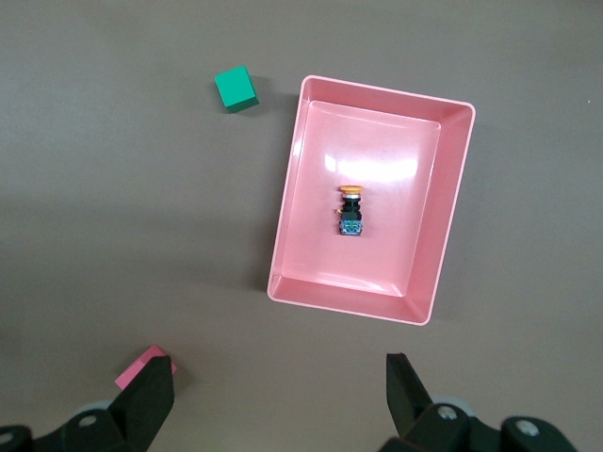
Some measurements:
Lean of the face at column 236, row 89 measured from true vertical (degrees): 89
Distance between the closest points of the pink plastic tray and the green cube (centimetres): 6.4
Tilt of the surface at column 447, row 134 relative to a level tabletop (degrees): 85
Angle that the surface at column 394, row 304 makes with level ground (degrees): 85
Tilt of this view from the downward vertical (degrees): 7
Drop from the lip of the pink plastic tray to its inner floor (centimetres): 9.1
